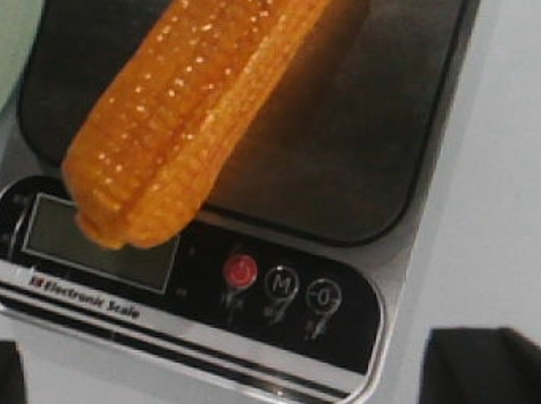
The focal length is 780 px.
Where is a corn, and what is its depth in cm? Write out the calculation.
Location: (148, 154)
Opposite edges: (166, 8), (279, 79)
Apparent size = √((279 − 166)² + (79 − 8)²) = 133 px
Actual size ≈ 3.9 cm
Depth = focal length × actual size ÷ apparent size = 780 × 3.9 ÷ 133 = 22.9 cm
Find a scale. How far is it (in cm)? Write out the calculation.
Location: (270, 300)
Opposite edges: (40, 27), (440, 135)
Apparent size = √((440 − 40)² + (135 − 27)²) = 414 px
Actual size ≈ 13.9 cm
Depth = focal length × actual size ÷ apparent size = 780 × 13.9 ÷ 414 = 26.2 cm
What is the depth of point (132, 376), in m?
0.292
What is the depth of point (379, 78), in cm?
24.9
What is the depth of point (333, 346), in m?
0.258
